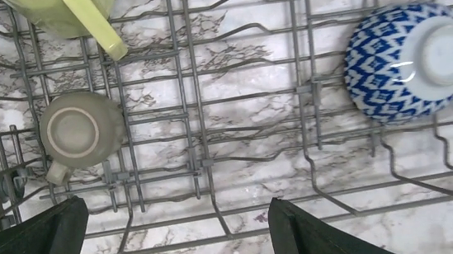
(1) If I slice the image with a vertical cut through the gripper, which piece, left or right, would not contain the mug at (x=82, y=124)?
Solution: Right
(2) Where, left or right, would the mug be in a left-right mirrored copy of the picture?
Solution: Right
